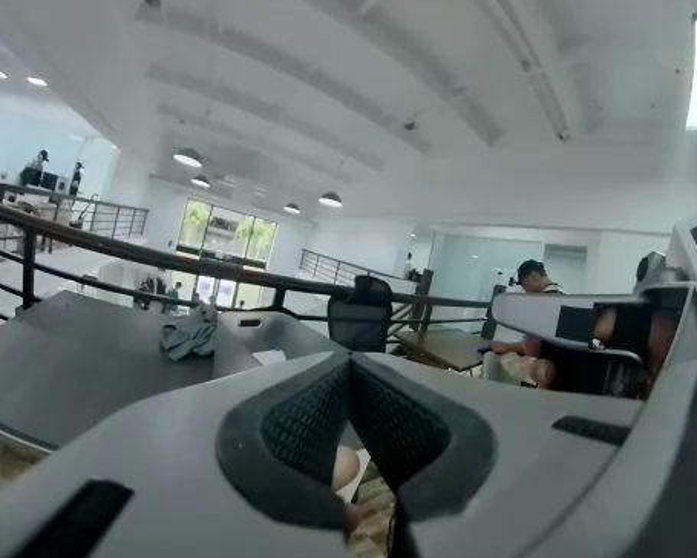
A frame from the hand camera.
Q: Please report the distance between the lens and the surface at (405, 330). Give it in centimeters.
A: ~188.5cm
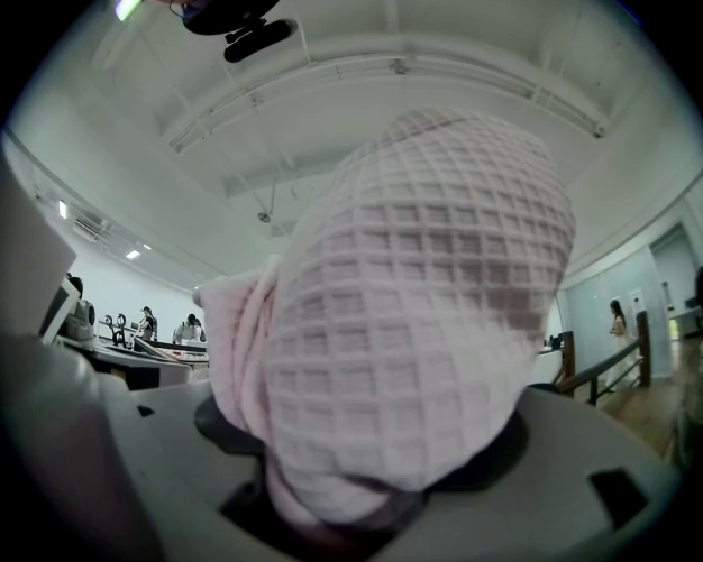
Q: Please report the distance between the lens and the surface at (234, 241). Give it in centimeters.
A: ~273.7cm
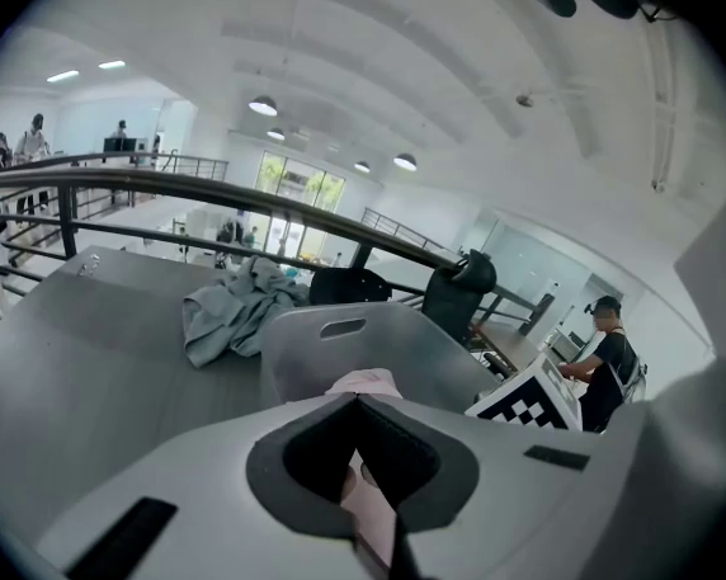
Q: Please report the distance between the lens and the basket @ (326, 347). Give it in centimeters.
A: ~24.3cm
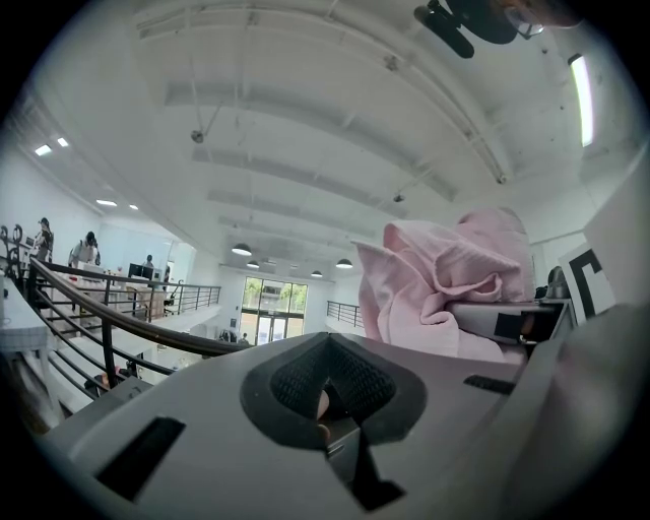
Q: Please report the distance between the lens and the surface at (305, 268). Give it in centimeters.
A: ~702.9cm
